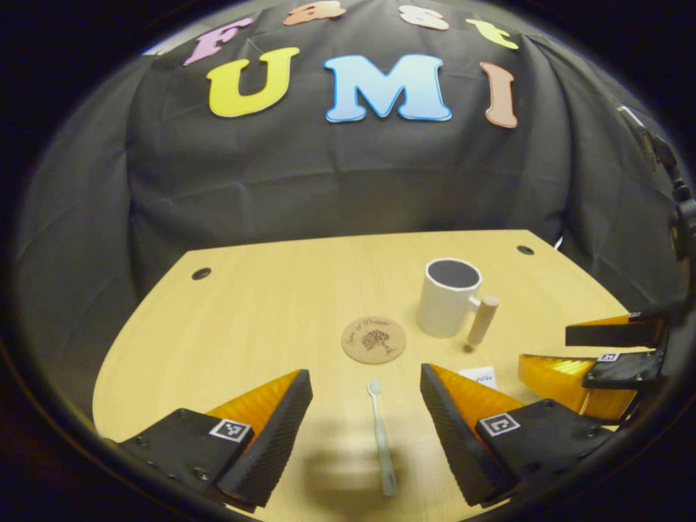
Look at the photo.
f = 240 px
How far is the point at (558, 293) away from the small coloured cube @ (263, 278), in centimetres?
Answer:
I don't see a small coloured cube.
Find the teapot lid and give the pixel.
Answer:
No teapot lid in view, so I can't say.
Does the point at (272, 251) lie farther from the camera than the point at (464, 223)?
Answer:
Nope
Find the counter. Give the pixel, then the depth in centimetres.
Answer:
(246, 312), 38.2 cm
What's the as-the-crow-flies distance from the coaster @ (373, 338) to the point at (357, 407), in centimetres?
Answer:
11.9 cm
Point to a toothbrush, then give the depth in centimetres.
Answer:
(381, 435), 18.6 cm
